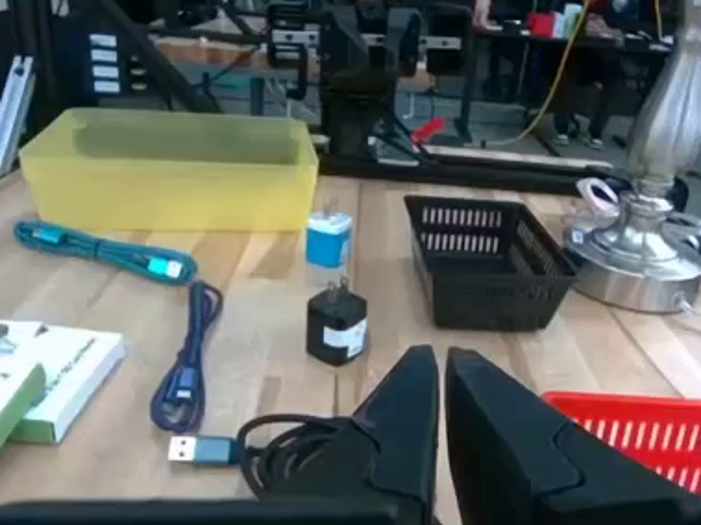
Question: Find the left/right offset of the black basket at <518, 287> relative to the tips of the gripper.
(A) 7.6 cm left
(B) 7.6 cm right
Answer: (B) 7.6 cm right

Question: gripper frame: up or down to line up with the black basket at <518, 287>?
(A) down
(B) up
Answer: (A) down

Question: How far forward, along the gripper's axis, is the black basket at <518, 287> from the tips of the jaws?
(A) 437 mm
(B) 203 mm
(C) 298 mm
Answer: (C) 298 mm

